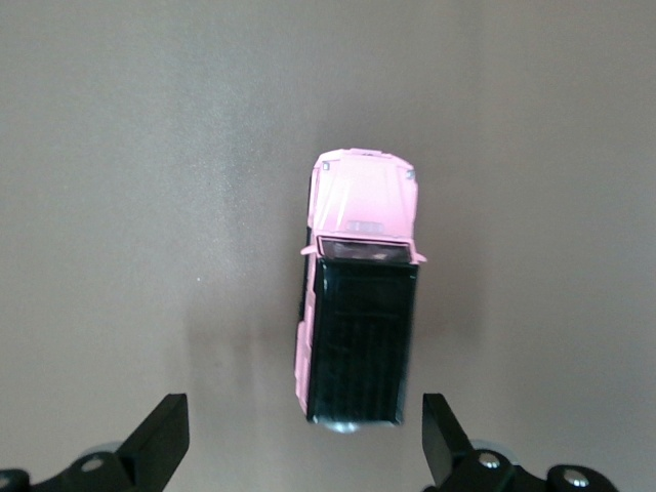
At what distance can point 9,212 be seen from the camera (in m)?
0.192

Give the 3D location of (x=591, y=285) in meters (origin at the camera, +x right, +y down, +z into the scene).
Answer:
(0.146, 0.020, 0.221)

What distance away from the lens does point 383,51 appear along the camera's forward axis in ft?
0.661

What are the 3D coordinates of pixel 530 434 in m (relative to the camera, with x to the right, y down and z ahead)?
(0.114, 0.105, 0.225)

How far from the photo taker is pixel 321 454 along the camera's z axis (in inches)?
8.49

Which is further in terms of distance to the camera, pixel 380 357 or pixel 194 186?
pixel 194 186

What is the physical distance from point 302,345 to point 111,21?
180 millimetres

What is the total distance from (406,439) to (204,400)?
0.112m

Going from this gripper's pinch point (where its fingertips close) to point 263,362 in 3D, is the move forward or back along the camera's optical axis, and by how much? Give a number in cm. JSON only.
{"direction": "forward", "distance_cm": 4.5}

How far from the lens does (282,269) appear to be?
206 millimetres

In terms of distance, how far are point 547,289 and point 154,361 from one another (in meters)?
0.215

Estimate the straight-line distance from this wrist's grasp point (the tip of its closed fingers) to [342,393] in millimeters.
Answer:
21

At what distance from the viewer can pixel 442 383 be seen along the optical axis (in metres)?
0.218

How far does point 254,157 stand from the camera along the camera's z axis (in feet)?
0.658

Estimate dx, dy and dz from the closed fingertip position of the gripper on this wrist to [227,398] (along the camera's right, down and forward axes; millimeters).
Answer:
(-45, 16, 45)

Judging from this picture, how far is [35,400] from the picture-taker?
20.0 cm

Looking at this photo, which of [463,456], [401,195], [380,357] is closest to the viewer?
[463,456]

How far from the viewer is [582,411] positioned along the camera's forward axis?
0.227 metres

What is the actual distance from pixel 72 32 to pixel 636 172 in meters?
0.301

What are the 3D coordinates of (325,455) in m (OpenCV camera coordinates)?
(-0.003, 0.112, 0.216)

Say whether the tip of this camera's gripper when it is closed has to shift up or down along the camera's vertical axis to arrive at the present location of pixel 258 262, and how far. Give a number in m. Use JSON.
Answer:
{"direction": "up", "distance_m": 0.056}

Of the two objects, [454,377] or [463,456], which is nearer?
[463,456]

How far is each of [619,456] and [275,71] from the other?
0.290 meters

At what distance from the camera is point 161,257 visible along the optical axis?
0.201 metres

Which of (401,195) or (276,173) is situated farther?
(276,173)

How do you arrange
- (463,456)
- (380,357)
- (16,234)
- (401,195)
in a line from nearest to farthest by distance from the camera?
1. (463,456)
2. (380,357)
3. (401,195)
4. (16,234)

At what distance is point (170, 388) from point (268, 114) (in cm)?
15.0
